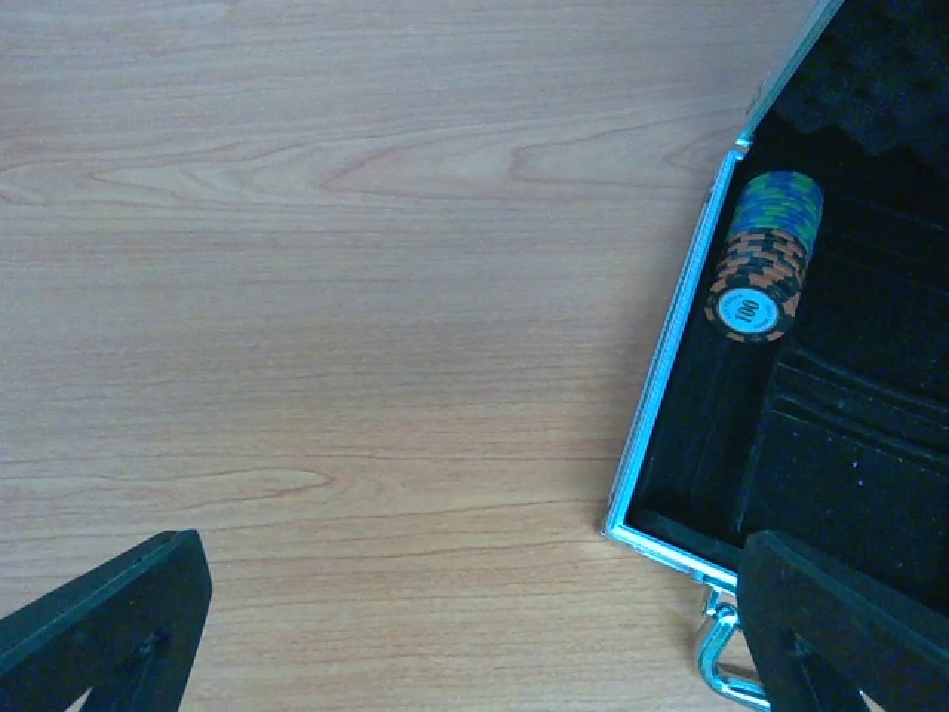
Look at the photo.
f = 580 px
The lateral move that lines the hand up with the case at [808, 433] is one hundred fifty-six millimetres to the right.
